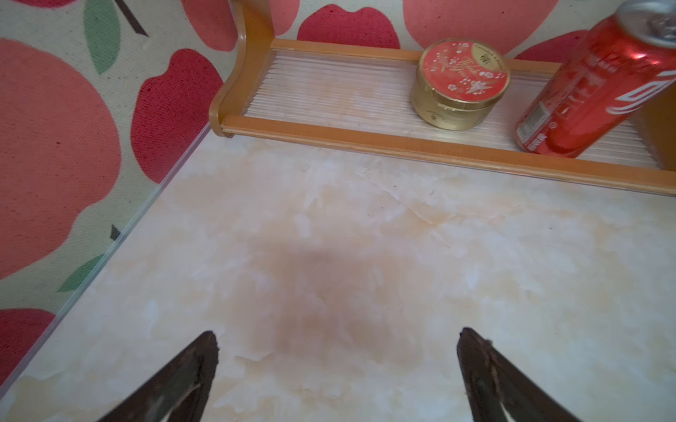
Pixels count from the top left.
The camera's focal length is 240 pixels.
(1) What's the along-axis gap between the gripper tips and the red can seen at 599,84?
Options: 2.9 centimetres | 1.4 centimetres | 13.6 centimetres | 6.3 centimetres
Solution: 13.6 centimetres
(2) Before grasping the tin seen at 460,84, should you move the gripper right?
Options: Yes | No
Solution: Yes
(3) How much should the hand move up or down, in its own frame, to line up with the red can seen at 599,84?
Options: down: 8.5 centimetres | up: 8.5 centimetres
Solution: up: 8.5 centimetres
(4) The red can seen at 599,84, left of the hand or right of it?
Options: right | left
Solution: right
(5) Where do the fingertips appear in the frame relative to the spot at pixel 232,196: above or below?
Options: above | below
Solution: below
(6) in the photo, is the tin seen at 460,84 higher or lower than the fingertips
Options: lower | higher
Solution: higher
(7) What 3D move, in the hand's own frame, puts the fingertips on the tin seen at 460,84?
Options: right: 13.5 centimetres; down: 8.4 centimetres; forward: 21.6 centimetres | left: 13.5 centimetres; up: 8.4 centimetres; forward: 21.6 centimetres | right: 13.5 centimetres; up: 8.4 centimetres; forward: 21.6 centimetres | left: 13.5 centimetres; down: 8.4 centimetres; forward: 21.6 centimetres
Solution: right: 13.5 centimetres; up: 8.4 centimetres; forward: 21.6 centimetres
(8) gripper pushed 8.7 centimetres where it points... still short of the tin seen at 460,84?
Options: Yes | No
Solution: Yes
